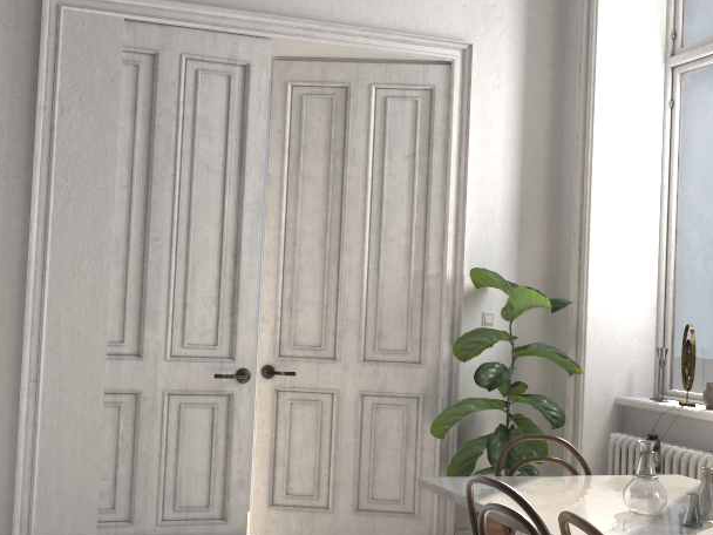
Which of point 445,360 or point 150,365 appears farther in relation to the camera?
point 445,360

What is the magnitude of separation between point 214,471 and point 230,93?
6.62 ft

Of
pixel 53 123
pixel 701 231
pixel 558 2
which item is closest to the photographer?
pixel 53 123

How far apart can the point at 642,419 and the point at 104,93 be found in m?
3.37

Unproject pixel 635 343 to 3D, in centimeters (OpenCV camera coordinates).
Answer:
(158, 43, 592)

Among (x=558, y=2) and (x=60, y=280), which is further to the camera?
(x=558, y=2)

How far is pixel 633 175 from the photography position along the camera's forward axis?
5.95 meters

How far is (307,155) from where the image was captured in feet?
19.9

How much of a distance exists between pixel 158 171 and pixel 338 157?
1.12 meters

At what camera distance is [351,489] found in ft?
19.5

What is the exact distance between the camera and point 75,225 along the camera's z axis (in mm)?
5271

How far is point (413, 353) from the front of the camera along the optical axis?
5963mm

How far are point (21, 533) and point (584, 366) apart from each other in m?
3.11

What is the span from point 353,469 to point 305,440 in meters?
0.32

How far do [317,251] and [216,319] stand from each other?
2.63 ft

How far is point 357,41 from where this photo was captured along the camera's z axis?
5795mm

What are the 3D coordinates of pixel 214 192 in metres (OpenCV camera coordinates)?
(-0.76, -0.40, 5.55)

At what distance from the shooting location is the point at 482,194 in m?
6.04

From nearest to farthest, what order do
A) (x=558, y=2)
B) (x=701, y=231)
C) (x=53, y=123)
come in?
(x=53, y=123) → (x=701, y=231) → (x=558, y=2)

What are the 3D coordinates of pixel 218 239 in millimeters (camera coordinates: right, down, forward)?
(-737, -147, 5554)

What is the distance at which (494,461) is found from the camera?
5400mm

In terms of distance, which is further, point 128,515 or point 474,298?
point 474,298

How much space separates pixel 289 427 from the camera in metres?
5.98
